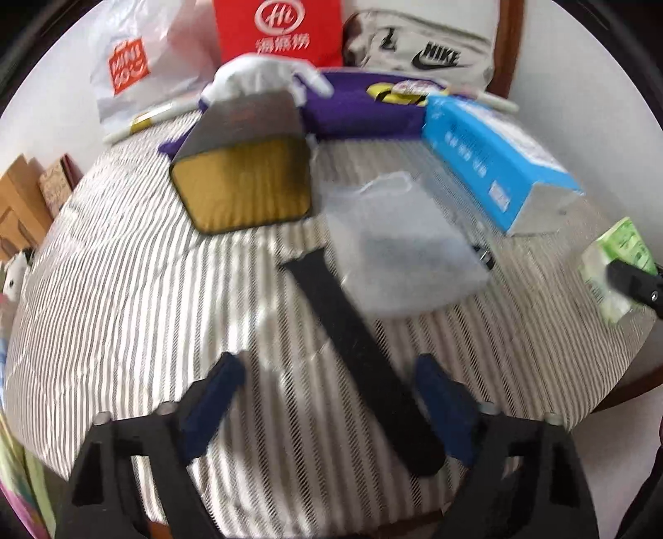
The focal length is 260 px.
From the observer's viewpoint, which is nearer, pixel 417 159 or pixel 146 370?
pixel 146 370

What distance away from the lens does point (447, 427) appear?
0.232ft

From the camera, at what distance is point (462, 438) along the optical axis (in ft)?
0.198

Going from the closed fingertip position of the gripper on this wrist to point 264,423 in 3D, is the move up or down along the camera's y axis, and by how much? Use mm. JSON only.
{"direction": "down", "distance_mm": 27}

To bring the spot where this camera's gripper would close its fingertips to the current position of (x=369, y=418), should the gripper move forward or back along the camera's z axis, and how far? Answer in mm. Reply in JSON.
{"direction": "back", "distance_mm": 27}

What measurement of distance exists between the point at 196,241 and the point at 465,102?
285mm

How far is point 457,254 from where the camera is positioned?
0.150 m

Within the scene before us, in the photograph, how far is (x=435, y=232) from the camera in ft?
0.524

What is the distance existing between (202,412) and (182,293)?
9.1 centimetres

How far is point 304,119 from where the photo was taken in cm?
20.0

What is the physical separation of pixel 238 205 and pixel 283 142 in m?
0.049

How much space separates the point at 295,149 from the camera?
0.119 metres

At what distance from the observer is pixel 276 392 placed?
10.9cm

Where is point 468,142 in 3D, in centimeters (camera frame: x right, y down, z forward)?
(11.8, -12.2, 16.4)

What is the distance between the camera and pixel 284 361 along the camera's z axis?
0.117 m

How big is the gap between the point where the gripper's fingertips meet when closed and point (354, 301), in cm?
3.1

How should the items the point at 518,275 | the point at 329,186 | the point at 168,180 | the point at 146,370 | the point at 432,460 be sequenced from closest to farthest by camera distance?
the point at 432,460 → the point at 146,370 → the point at 518,275 → the point at 329,186 → the point at 168,180

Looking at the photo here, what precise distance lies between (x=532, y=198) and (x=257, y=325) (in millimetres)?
192

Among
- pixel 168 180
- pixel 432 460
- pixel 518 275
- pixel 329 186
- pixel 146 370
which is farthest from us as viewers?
pixel 168 180

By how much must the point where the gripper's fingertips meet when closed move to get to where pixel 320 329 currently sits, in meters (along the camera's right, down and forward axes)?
(-0.003, -0.014, -0.004)

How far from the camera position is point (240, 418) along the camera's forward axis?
0.102 m

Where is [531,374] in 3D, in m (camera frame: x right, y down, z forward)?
(0.120, 0.051, 0.108)

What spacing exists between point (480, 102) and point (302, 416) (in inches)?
24.57

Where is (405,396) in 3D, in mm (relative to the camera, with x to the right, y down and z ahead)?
(37, 51, 108)

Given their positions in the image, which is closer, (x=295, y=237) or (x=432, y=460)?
(x=432, y=460)

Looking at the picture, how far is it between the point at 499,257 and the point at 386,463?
15.1 cm
